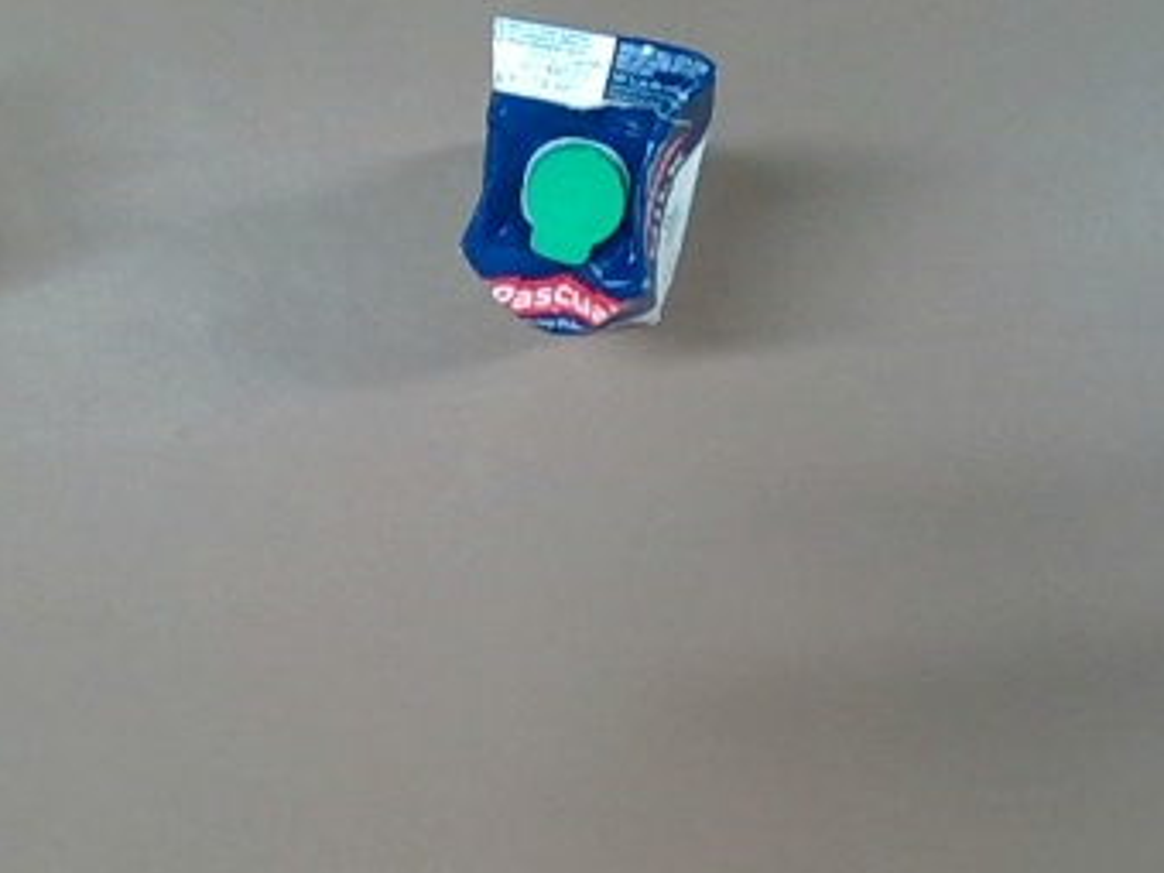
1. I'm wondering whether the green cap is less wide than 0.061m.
Yes.
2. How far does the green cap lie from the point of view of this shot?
Approx. 0.405m.
